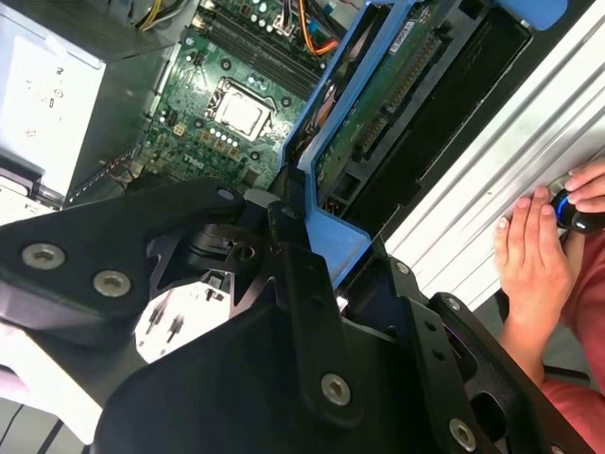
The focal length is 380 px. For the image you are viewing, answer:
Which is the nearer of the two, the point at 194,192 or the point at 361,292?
the point at 194,192

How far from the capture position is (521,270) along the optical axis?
49.8 cm

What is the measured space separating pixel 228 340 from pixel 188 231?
3.7 centimetres

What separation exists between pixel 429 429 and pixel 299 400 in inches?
1.04

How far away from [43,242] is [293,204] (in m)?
0.08

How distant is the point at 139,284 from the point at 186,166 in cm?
41.7

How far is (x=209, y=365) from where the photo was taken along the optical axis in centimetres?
6.7

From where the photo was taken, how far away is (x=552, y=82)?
41.4cm

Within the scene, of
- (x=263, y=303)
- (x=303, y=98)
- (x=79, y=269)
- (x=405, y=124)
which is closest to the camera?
(x=79, y=269)

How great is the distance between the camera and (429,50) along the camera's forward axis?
0.12m

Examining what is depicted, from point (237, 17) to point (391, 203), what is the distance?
1.072 ft

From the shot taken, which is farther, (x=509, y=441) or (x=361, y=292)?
(x=361, y=292)

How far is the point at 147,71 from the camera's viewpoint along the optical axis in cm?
37.1

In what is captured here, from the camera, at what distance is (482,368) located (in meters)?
0.10

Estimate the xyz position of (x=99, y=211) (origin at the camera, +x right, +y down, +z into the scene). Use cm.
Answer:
(-4.5, -0.3, 8.2)

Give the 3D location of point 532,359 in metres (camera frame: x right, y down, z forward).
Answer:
(0.365, 0.214, 0.584)

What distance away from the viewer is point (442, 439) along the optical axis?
0.219ft

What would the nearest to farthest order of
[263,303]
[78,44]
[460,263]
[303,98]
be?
[263,303] → [78,44] → [303,98] → [460,263]

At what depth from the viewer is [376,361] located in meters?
0.09

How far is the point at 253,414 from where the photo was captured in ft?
0.21

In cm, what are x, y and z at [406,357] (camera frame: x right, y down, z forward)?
(2.5, 3.2, 8.8)

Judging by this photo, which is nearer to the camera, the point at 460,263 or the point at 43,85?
the point at 43,85

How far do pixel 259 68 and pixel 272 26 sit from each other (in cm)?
4.4
